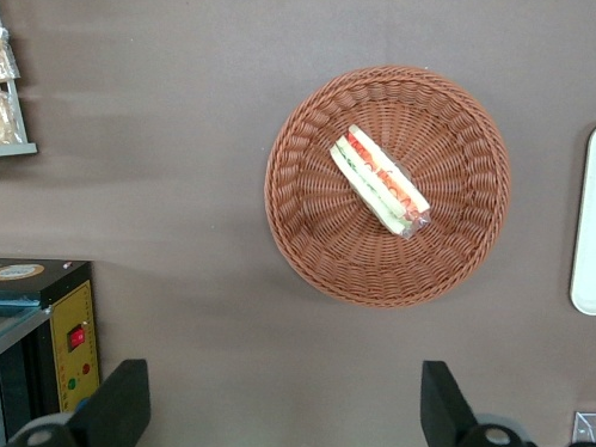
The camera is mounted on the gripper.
please estimate depth for the surface at x=66, y=320
Its depth is about 22.7 inches.
Work out how far the surface at x=223, y=336 is from the camera's viewpoint.
It's roughly 26.0 inches from the lens.
What distance separates the surface at x=306, y=329 from the camera?
25.6 inches or so.
Estimate how far from the lens the surface at x=397, y=177 is.
Close to 19.8 inches.
Say whether the surface at x=169, y=237 is located less than 10 inches from the camera that shot this. Write 1 for yes and 0 for no.
0
Does the surface at x=550, y=313 fall at a range of less than 10 inches from the camera? Write 1 for yes and 0 for no.
0
